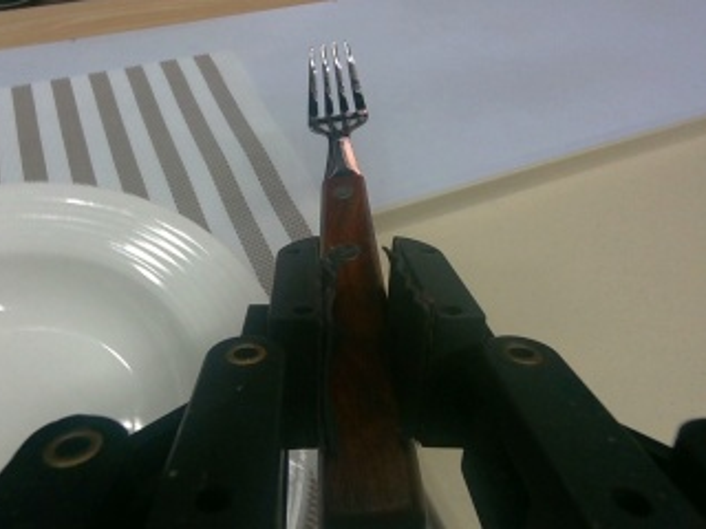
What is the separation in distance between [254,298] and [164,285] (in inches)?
1.43

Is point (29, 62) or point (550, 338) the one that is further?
point (29, 62)

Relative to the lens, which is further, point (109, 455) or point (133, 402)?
point (133, 402)

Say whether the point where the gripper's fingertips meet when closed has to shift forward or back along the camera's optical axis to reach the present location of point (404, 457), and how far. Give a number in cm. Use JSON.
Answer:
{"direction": "back", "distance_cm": 3.7}

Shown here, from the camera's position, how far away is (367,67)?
33.0 centimetres

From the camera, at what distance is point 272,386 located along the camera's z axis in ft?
0.215

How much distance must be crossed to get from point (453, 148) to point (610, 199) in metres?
0.089

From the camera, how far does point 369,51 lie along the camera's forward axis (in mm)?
341

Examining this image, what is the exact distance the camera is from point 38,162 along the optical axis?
0.788 feet

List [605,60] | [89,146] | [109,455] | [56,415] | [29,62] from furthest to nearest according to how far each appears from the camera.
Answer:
1. [605,60]
2. [29,62]
3. [89,146]
4. [56,415]
5. [109,455]

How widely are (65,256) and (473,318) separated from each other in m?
0.168

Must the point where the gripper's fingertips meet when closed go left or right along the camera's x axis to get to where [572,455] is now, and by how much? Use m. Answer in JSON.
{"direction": "right", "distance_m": 0.025}

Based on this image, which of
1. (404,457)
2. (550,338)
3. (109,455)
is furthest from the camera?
(550,338)

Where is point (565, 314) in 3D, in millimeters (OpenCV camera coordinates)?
(96, 22, 225)

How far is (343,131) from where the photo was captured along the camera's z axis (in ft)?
0.634

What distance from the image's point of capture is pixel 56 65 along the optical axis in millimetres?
291

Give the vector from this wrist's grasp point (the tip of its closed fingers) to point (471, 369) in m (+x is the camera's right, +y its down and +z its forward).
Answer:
(0.018, 0.009, -0.039)

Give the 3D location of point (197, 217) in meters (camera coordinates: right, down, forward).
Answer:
(-0.078, -0.024, 0.233)

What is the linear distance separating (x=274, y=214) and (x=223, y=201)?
2.7cm

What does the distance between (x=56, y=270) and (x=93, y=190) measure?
35 mm

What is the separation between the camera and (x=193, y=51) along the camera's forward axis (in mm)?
317

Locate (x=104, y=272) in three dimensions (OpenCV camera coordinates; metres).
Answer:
(-0.097, 0.003, 0.180)

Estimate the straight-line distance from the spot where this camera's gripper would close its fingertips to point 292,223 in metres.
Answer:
0.131

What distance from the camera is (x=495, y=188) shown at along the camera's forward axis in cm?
25.9

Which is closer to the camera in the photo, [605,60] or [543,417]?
[543,417]

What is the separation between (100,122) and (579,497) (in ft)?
0.961

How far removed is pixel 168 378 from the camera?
168mm
